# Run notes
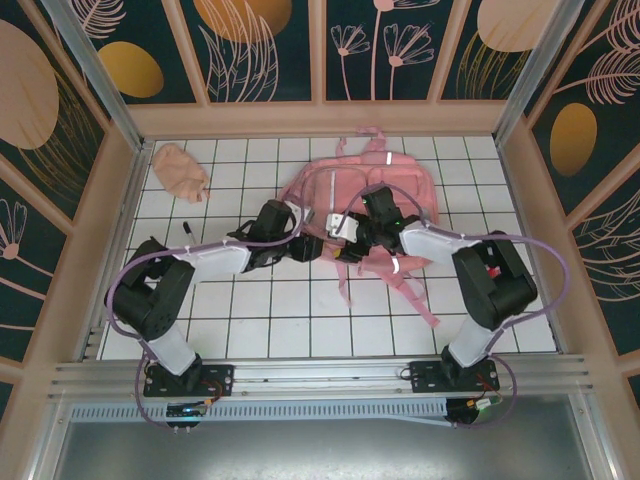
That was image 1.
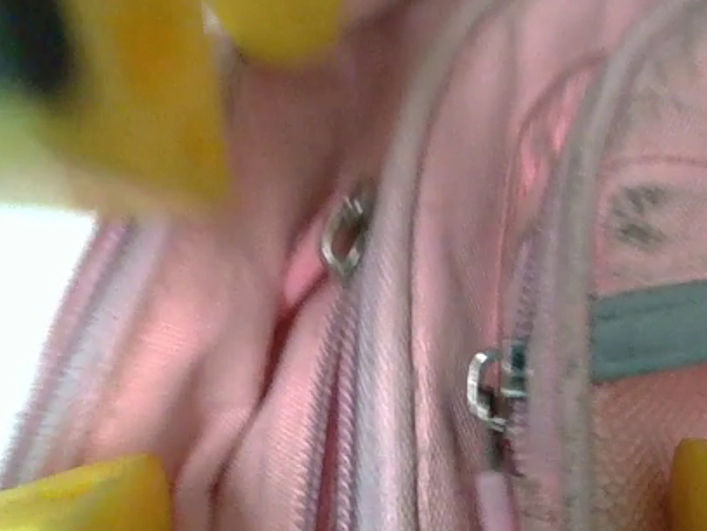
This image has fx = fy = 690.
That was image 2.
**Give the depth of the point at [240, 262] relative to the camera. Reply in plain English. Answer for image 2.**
The point at [240, 262] sits about 106 mm away.

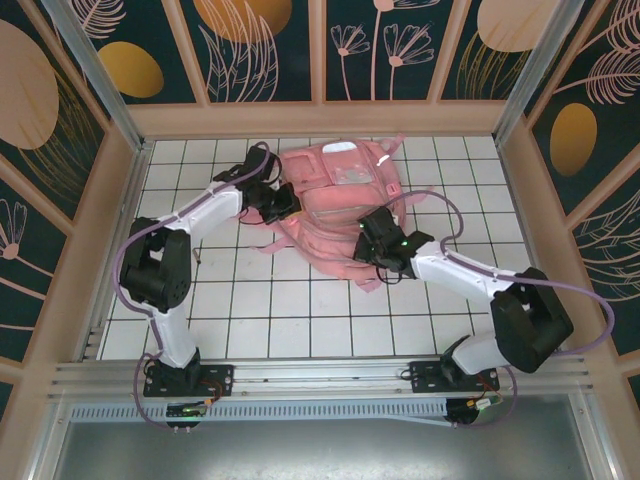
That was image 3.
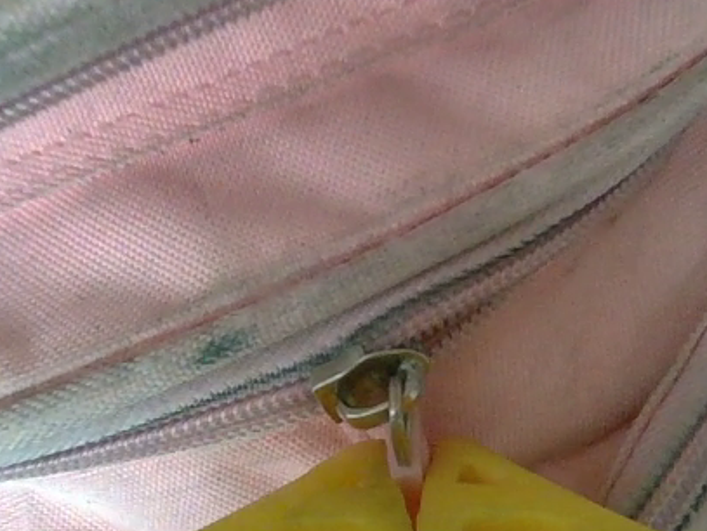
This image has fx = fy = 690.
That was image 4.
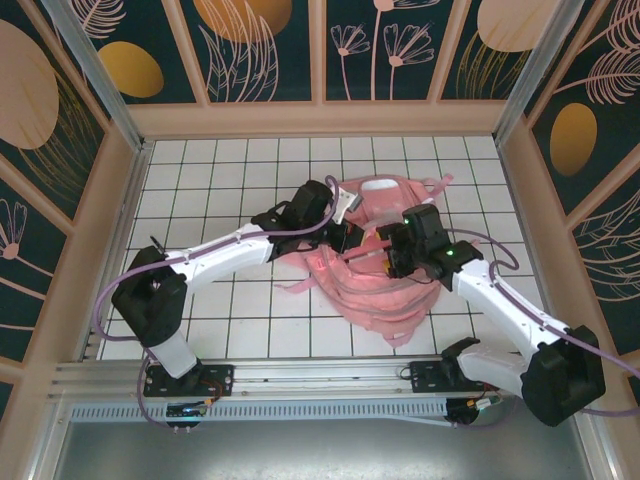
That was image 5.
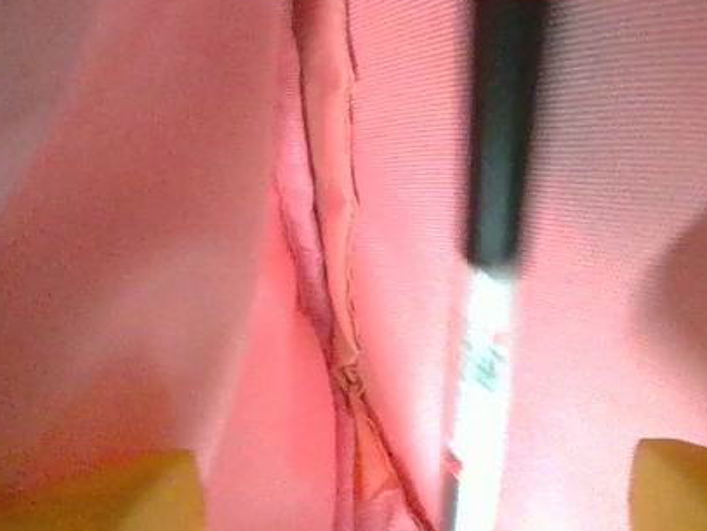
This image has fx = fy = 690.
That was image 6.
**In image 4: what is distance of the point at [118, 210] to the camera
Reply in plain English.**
Roughly 97 mm.

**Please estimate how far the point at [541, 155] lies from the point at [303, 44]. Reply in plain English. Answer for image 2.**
The distance is about 43 mm.

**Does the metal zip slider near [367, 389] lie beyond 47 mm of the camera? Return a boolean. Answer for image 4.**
True

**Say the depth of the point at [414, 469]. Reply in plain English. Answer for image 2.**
It's 89 mm away.

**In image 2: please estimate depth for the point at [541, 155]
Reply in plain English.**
Maybe 111 mm.

